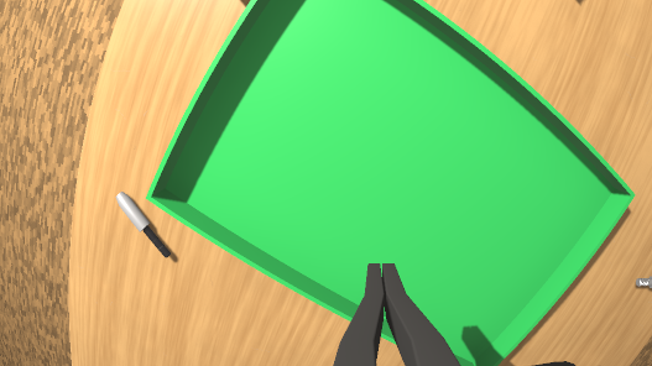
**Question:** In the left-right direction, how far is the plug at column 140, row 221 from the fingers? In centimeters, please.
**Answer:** 17.8 centimeters to the left

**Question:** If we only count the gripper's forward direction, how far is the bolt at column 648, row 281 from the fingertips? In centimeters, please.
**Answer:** 11.3 centimeters

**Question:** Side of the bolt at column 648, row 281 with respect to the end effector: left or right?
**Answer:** right

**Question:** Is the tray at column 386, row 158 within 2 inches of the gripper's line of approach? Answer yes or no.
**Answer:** yes

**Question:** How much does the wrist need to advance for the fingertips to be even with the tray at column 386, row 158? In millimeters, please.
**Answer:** 116 millimeters

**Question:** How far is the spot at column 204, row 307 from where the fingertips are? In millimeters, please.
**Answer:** 206 millimeters

